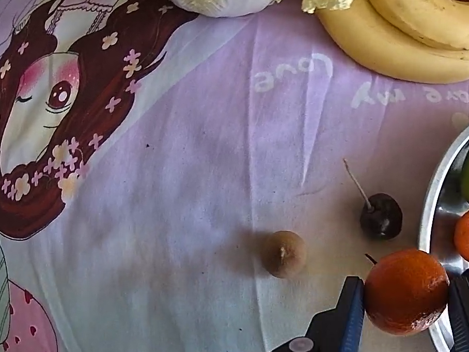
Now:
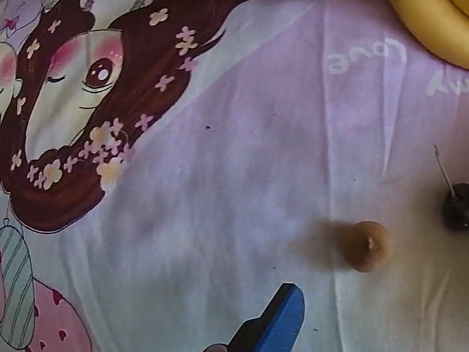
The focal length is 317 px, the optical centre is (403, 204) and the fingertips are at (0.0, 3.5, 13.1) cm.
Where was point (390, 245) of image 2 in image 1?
[303, 253]
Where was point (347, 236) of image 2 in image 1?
[266, 245]
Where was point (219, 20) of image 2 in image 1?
[161, 43]
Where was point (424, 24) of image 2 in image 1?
[349, 37]
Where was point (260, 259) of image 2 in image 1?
[190, 266]
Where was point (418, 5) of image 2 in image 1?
[341, 20]
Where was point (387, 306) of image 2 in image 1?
[306, 309]
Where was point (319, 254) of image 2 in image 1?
[242, 261]
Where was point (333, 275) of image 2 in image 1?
[255, 280]
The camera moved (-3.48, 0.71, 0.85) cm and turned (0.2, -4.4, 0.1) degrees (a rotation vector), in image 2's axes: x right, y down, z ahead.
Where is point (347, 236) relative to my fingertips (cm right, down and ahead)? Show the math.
In image 1: (266, 245)
Lens distortion: too large to triangulate
Estimated depth ~ 15.6 cm
Right of the camera = (x - centre x) * depth / focal length = (347 - 403) * 15.6 / 317 = -2.8 cm
Down from the camera = (y - centre y) * depth / focal length = (236 - 204) * 15.6 / 317 = 1.6 cm
Offset = (right, down, depth) - fingertips = (-2.8, 1.6, 15.6) - (0.0, 3.5, 13.1) = (-2.8, -1.9, 2.5) cm
Would the fingertips close on that exact spot? no
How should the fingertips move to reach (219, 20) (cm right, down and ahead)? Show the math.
In image 1: (161, 43)
Lens distortion: too large to triangulate
Estimated depth ~ 14.3 cm
Right of the camera ~ -11.0 cm
Down from the camera ~ -11.0 cm
Offset = (right, down, depth) - fingertips = (-11.0, -11.0, 14.3) - (0.0, 3.5, 13.1) = (-11.0, -14.5, 1.2) cm
Would the fingertips close on that exact spot? no
